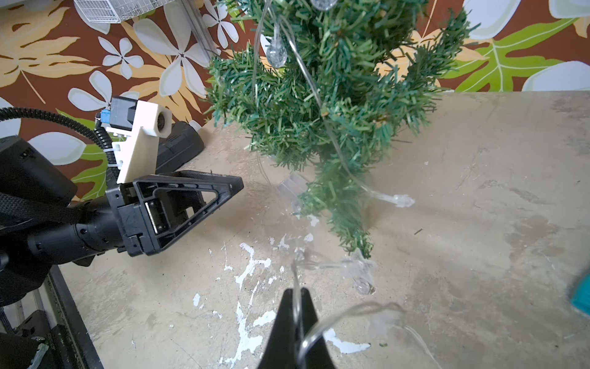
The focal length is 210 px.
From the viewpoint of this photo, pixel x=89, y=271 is 16.7 inches away.
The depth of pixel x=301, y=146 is 6.3 inches.
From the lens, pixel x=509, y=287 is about 8.6 inches away.
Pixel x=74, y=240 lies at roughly 8.2 inches from the camera.
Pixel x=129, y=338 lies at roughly 12.0 inches from the camera.
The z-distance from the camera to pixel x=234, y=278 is 12.6 inches.
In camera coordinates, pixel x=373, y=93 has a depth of 4.9 inches.
